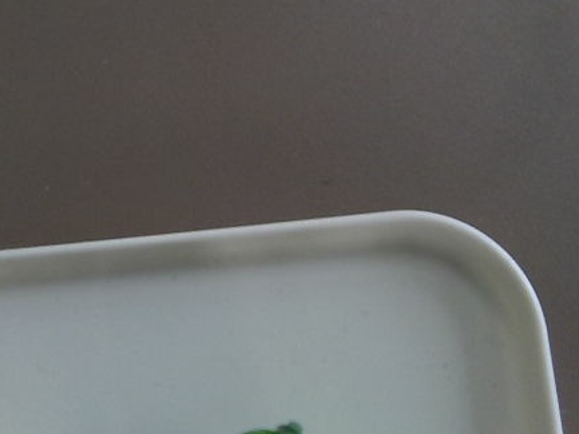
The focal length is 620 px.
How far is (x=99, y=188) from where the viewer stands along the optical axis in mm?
191

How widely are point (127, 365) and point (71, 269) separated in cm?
3.4

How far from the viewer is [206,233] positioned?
0.590ft

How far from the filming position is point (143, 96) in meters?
0.193

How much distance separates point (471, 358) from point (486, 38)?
9.4 cm

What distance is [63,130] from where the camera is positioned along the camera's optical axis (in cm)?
19.4

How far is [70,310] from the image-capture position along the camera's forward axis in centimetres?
18.5

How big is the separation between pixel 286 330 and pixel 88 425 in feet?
0.214

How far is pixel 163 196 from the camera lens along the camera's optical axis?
0.189m

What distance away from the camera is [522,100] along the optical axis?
0.612 ft

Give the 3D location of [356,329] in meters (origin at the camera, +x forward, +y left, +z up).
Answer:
(0.180, -0.019, -0.032)

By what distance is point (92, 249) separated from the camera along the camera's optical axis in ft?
0.594

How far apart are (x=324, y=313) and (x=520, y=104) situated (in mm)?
84

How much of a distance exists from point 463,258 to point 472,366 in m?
0.030

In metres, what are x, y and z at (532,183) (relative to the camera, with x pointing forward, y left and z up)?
(0.184, -0.070, 0.010)

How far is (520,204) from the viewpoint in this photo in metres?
0.183

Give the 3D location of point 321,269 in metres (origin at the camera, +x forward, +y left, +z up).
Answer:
(0.182, -0.009, -0.015)

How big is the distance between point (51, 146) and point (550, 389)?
0.533ft
